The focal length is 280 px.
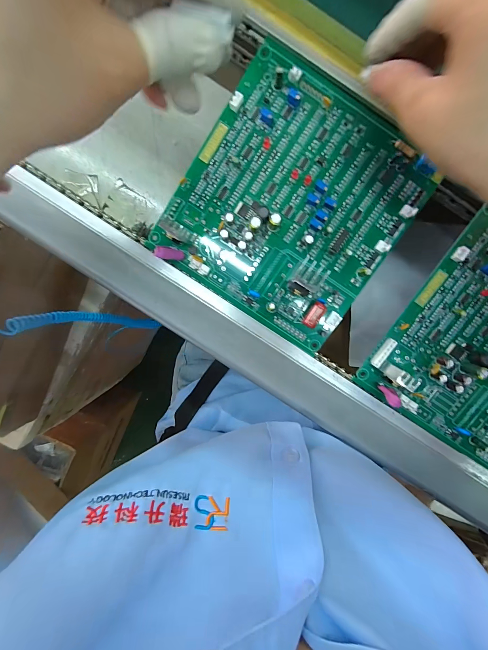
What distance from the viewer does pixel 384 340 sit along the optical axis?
0.808 ft

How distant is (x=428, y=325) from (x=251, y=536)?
21.2 cm

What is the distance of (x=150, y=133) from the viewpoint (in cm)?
33.0

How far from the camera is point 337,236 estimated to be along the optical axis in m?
0.23

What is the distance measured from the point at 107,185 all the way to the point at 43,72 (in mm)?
270

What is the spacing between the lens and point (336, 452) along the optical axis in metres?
0.23

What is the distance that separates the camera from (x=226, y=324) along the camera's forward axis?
0.24m

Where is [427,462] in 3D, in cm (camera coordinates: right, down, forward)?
(16.1, 12.1, 24.7)

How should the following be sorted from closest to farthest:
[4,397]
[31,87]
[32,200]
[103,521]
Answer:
[31,87]
[103,521]
[32,200]
[4,397]

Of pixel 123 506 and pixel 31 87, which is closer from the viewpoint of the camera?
pixel 31 87

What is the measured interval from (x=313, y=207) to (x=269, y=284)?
0.07 metres

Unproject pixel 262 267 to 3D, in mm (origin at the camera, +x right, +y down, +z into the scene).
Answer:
(16, -50, 243)

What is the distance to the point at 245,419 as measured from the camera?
31.9cm

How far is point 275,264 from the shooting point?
242 millimetres

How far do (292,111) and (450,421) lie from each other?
297 mm

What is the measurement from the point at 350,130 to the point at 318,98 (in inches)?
1.38

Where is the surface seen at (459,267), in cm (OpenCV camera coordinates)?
(18.0, -4.8, 23.4)

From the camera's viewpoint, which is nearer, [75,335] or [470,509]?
[470,509]

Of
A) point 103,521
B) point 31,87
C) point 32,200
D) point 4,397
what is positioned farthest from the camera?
point 4,397

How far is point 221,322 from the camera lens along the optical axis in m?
0.24

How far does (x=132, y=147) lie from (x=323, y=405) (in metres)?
0.36

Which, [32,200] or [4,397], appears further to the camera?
[4,397]

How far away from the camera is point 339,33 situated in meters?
0.21
